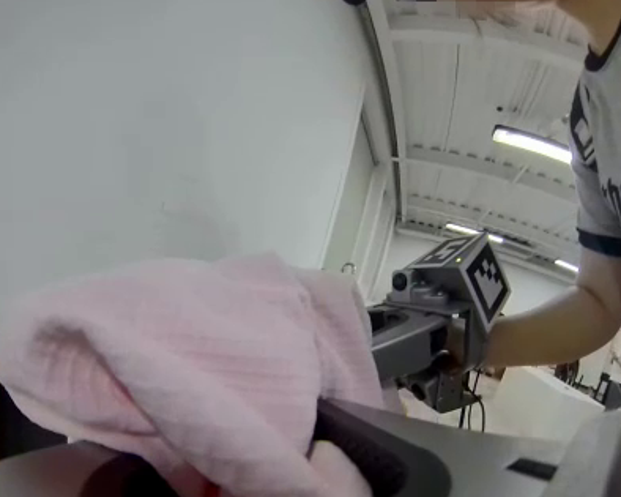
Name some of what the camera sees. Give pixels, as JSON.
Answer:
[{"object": "cloth", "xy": [193, 351]}]

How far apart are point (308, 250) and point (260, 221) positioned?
0.435 meters

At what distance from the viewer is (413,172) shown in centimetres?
367.9

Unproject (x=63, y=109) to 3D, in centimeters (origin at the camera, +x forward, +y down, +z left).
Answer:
(26.5, -28.2, 40.3)

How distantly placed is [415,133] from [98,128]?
133.61 inches

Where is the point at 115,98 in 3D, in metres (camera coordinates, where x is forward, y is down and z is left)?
(0.348, -0.323, 0.353)

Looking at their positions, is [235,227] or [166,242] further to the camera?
[235,227]

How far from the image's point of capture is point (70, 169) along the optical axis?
0.295 m

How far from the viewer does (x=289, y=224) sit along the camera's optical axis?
1.008m

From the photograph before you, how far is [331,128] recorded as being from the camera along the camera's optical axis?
4.047 feet

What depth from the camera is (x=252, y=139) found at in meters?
0.726

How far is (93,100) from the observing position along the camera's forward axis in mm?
311

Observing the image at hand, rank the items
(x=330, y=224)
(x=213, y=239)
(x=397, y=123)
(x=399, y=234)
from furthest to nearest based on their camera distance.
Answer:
(x=399, y=234) → (x=397, y=123) → (x=330, y=224) → (x=213, y=239)

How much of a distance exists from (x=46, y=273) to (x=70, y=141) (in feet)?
0.826

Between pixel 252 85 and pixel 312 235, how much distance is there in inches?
28.66

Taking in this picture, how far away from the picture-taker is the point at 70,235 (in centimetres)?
30.4

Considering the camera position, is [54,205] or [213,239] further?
[213,239]

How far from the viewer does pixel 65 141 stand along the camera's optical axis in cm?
27.9
